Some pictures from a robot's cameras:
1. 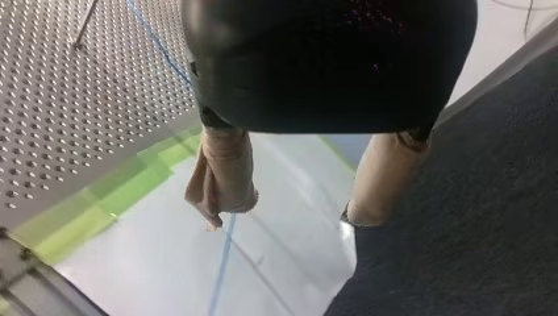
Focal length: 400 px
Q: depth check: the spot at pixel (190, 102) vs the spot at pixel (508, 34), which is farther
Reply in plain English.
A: The spot at pixel (508, 34) sits farther back.
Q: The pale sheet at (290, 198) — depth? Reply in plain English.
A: Roughly 28.4 inches.
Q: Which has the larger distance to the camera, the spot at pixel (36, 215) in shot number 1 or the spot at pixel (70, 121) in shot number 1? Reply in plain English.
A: My answer is the spot at pixel (70, 121) in shot number 1.
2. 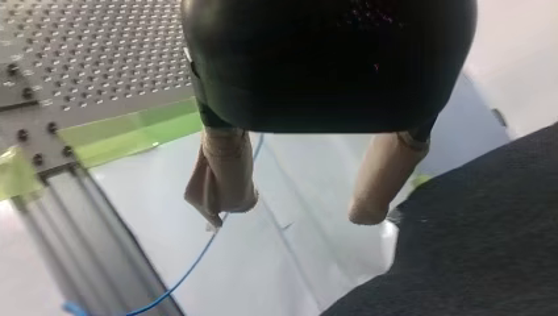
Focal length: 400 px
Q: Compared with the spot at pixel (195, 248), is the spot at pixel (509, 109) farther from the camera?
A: Yes.
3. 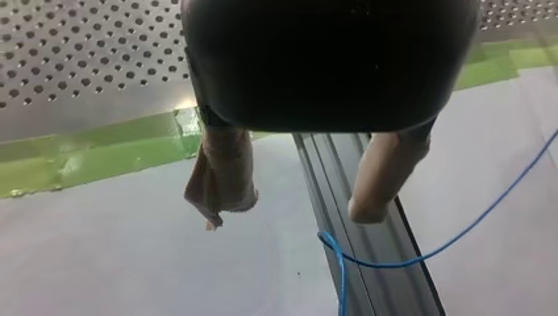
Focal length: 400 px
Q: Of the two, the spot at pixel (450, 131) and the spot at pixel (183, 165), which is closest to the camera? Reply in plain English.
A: Closer: the spot at pixel (183, 165)
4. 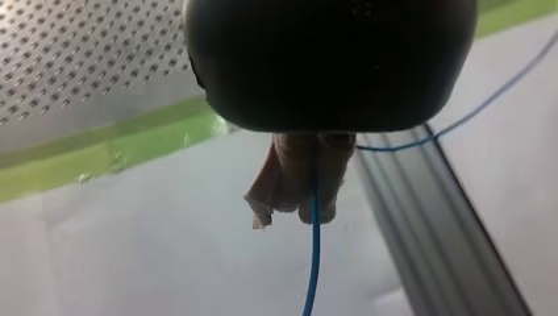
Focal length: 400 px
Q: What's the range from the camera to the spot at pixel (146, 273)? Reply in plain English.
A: Roughly 13.2 inches from the viewpoint.
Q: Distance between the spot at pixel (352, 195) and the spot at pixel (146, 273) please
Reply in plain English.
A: 7.5 inches
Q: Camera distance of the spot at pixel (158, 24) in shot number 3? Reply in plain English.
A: Estimated at 15.9 inches.
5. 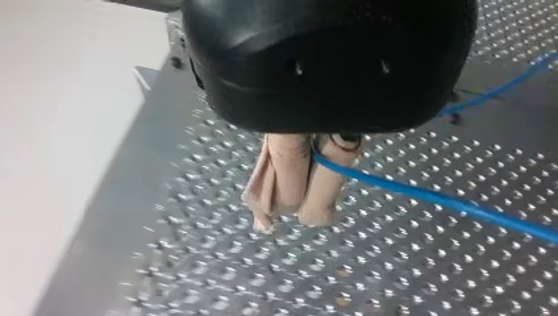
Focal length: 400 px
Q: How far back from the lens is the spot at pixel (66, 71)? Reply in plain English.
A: About 16.5 inches.
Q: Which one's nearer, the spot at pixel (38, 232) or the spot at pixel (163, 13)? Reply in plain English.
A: The spot at pixel (38, 232), it seems.
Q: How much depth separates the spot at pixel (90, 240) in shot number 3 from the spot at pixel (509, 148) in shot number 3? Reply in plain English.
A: It's 4.2 inches deeper.
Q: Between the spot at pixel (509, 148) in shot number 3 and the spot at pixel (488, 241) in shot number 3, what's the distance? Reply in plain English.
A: I get 4.4 inches.
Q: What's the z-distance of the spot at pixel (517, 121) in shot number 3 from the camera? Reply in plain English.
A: Somewhere near 17.6 inches.
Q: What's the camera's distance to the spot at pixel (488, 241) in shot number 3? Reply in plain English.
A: Close to 15.5 inches.
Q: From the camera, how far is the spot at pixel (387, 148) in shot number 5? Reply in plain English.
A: Close to 14.0 inches.
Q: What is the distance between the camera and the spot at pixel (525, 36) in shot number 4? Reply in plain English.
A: 17.2 inches, roughly.
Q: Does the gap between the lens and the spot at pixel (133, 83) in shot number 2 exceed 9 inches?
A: Yes.
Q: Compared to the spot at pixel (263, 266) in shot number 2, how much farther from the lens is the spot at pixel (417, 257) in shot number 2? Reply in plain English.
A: Around 5.5 inches deeper.
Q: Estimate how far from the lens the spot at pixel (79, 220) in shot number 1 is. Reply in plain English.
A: About 17.1 inches.
